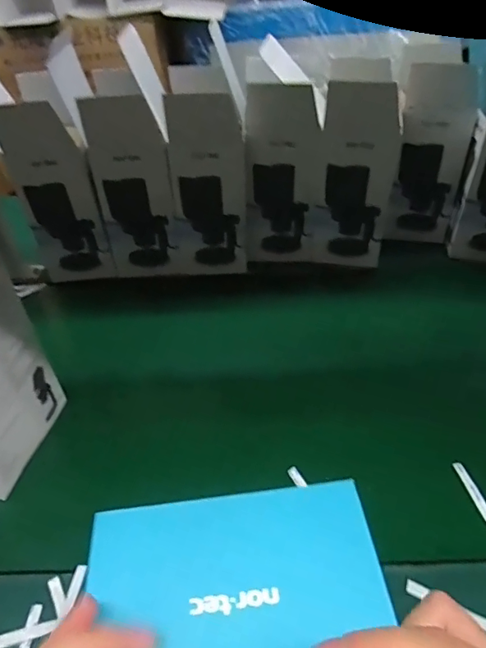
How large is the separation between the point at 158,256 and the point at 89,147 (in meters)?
0.200

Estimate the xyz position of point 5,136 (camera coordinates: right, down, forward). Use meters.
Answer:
(-0.334, -0.264, 0.674)

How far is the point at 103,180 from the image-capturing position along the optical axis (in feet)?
2.408

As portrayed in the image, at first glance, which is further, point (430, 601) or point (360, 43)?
point (360, 43)

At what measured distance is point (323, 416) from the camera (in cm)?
84.7

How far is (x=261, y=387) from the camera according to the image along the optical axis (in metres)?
0.900

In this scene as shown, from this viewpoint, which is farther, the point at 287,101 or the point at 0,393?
the point at 287,101

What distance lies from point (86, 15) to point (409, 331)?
3.548 feet

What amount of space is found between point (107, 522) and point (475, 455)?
58.7 cm

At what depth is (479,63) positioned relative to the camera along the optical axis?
2.236 ft

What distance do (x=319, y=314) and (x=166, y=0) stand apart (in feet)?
2.867

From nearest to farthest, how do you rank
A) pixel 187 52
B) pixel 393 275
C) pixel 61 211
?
pixel 61 211 → pixel 393 275 → pixel 187 52

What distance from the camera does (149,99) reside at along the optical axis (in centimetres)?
66.6

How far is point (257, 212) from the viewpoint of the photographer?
0.807 meters

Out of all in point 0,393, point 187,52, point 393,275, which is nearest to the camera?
point 0,393

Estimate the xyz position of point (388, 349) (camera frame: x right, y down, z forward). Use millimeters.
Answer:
(249, 43, 818)

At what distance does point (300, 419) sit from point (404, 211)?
0.417 meters

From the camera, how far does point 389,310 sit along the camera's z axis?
82.9cm

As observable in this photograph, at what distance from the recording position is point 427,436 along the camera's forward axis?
742mm

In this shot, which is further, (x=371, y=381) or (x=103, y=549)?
(x=371, y=381)

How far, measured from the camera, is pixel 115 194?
751 mm

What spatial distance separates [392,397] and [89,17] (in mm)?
1129

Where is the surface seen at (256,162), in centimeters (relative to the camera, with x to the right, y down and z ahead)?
(2.1, -25.4, 75.2)
